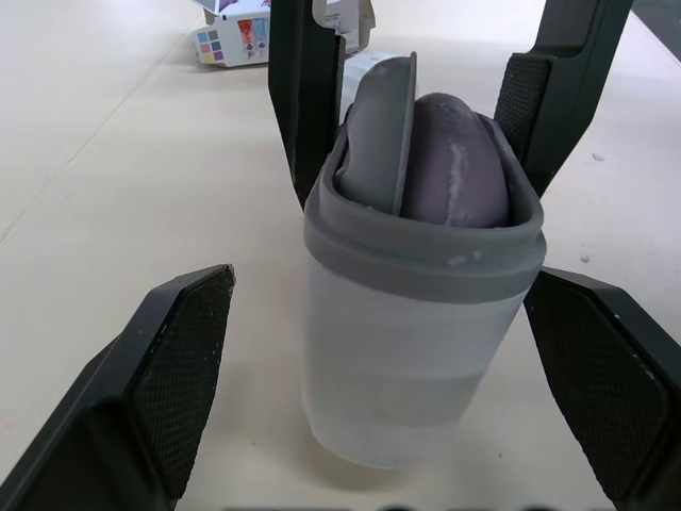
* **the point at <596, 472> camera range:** 7 cm
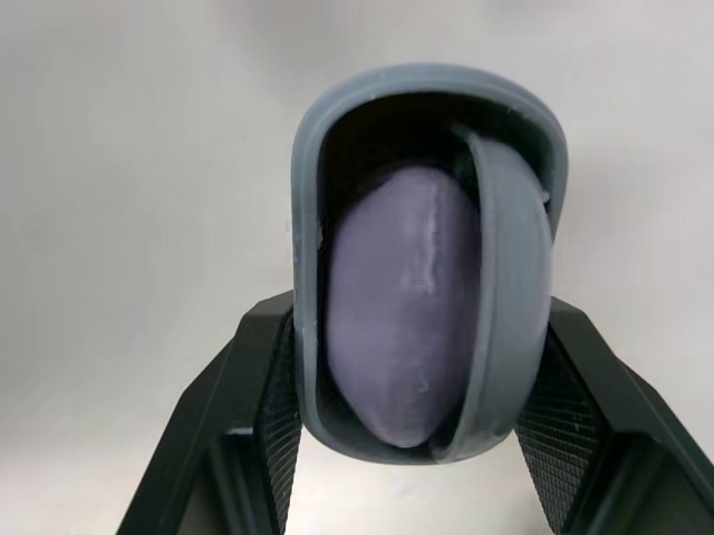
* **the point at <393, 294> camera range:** 6 cm
